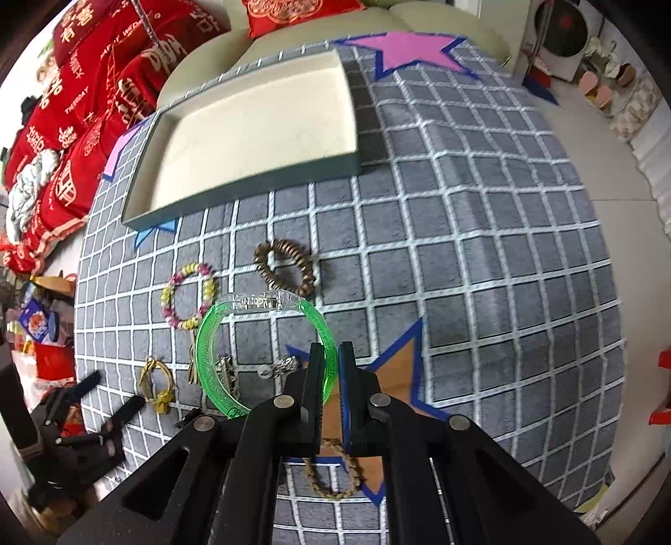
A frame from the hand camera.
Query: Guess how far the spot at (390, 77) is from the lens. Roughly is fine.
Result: 239 mm.
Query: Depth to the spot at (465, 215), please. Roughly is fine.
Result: 191 mm.
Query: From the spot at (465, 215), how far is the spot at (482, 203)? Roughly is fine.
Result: 24 mm.
